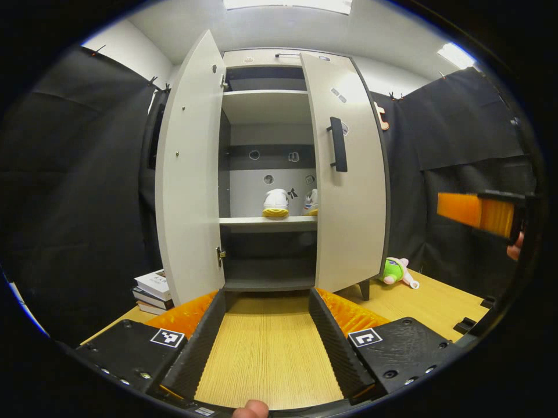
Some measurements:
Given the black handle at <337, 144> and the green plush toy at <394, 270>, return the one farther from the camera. The green plush toy.
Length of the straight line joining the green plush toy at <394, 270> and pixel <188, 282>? Around 66.7 cm.
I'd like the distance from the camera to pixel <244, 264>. Around 70.4 cm.
